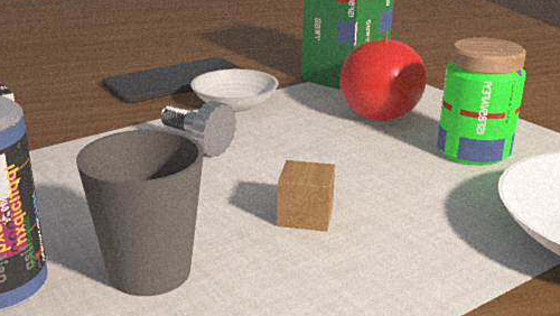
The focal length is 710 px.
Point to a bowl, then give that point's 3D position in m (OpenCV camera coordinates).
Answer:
(235, 87), at (-0.048, -0.076, 0.775)

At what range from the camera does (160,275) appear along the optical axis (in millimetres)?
439

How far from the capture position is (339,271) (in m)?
0.475

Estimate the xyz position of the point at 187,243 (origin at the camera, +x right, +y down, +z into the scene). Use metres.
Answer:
(-0.058, 0.054, 0.445)

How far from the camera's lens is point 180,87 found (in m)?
0.774

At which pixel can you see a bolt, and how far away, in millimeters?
(204, 124), 607 millimeters

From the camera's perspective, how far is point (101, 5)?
114.2cm

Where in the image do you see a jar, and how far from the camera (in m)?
[481,100], 0.593 m

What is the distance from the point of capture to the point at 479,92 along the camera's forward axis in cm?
59.1

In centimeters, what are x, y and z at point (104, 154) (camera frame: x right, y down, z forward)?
(-11.3, -0.3, 45.5)

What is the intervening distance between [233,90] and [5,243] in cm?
40.1

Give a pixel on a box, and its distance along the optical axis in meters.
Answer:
(343, 16), 0.757 meters

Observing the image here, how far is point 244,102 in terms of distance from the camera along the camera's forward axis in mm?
708

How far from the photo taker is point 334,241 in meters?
0.509

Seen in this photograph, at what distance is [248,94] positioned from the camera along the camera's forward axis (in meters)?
0.764
